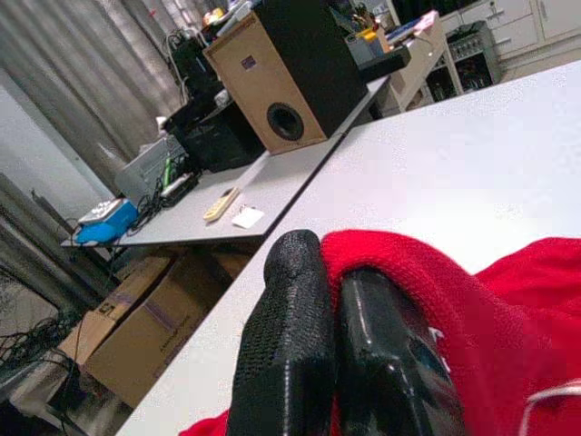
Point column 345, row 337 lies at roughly 6.1 cm from the camera.
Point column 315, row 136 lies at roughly 96.0 cm from the camera.
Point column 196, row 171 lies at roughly 142.8 cm from the camera.
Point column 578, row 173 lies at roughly 41.6 cm from the camera.
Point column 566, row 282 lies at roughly 30.2 cm from the camera.
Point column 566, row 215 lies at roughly 37.9 cm from the camera.
